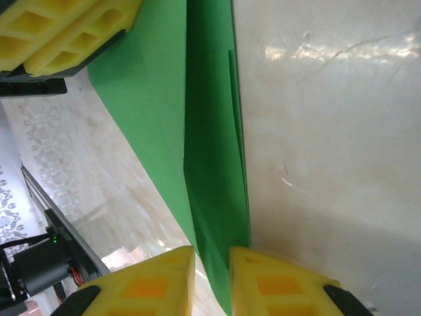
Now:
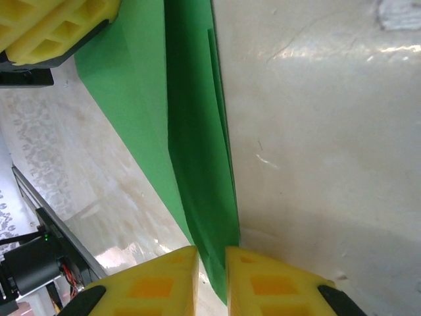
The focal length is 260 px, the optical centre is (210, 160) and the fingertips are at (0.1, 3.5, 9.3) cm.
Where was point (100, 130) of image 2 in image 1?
[113, 138]
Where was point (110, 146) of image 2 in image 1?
[123, 156]
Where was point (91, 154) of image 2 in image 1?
[102, 161]
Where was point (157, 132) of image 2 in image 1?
[170, 144]
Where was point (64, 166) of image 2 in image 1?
[74, 170]
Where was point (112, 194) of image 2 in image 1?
[124, 202]
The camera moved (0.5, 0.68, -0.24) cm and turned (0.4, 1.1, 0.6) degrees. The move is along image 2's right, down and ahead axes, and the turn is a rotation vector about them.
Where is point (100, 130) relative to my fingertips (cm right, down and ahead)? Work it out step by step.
Match in image 1: (113, 138)
Lens distortion: small
With the camera's turn undone = (113, 138) rotated by (-0.4, -1.1, -0.6) degrees = (107, 141)
Shift in y = 141 - 130 = 11 px
Pixels from centre = 141 - 160 = -19 px
Depth = (focal length * move down - pixels from centre * move ahead) / shift = (260 * 0.68 - (-19) * (-0.24)) / 11 = (176.8 - 4.56) / 11 = 172.24 / 11 = 15.7 cm
Right of the camera = (x - centre x) * depth / focal length = (100 - 210) * 15.7 / 260 = -6.6 cm
Down from the camera = (y - centre y) * depth / focal length = (130 - 160) * 15.7 / 260 = -1.8 cm
From the fingertips = (right, down, depth) - fingertips = (-6.6, -1.8, 15.7) - (0.1, 3.5, 9.3) = (-6.7, -5.3, 6.4) cm
Between the fingers? no
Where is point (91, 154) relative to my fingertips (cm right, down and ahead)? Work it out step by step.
Match in image 1: (102, 161)
Lens distortion: small
With the camera's turn undone = (102, 161) rotated by (-0.4, -1.1, -0.6) degrees = (96, 164)
Shift in y = 164 - 154 = 10 px
Pixels from centre = 164 - 160 = 4 px
Depth = (focal length * move down - pixels from centre * move ahead) / shift = (260 * 0.68 - 4 * (-0.24)) / 10 = (176.8 - (-0.96)) / 10 = 177.76 / 10 = 17.8 cm
Right of the camera: about -8.3 cm
Down from the camera: about -0.4 cm
From the fingertips = (right, down, depth) - fingertips = (-8.3, -0.4, 17.8) - (0.1, 3.5, 9.3) = (-8.4, -3.9, 8.5) cm
Between the fingers? no
